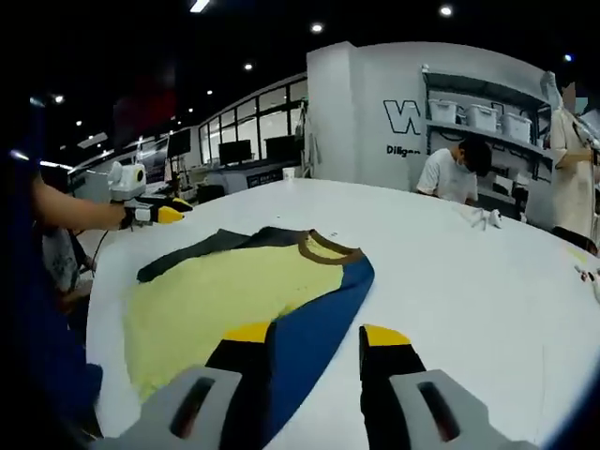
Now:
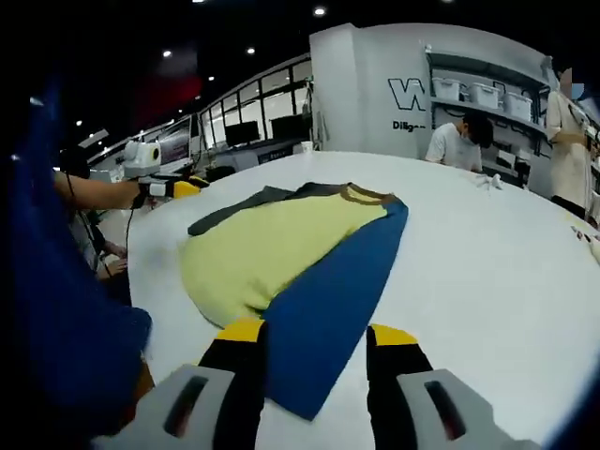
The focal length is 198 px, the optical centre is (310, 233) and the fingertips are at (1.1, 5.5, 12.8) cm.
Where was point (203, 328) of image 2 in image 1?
[132, 397]
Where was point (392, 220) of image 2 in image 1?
[349, 295]
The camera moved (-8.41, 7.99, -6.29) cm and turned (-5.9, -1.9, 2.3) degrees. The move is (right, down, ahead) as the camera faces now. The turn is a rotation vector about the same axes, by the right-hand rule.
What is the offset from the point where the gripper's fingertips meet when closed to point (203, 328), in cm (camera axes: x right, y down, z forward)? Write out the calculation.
In image 1: (132, 397)
Lens distortion: too large to triangulate
Depth ~ 18.9 cm
Right of the camera ~ -12.7 cm
Down from the camera ~ 11.3 cm
Offset = (right, down, depth) - fingertips = (-12.7, 11.3, 18.9) - (1.1, 5.5, 12.8) = (-13.8, 5.8, 6.1) cm
Between the fingers? no
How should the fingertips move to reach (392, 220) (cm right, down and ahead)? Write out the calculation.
In image 1: (349, 295)
Lens distortion: small
Corrected for the turn = (349, 295) rotated by (5.9, 1.9, -2.3) degrees = (357, 272)
Disparity in y = 272 - 220 = 52 px
Pixels from centre = 272 - 233 = 39 px
Depth = (focal length * move down - pixels from centre * move ahead) / disparity = (198 * 7.99 - 39 * (-6.29)) / 52 = (1582.02 - (-245.31)) / 52 = 1827.33 / 52 = 35.1 cm
Right of the camera ~ 15.4 cm
Down from the camera ~ -2.3 cm
Offset = (right, down, depth) - fingertips = (15.4, -2.3, 35.1) - (1.1, 5.5, 12.8) = (14.3, -7.8, 22.3) cm
Between the fingers? no
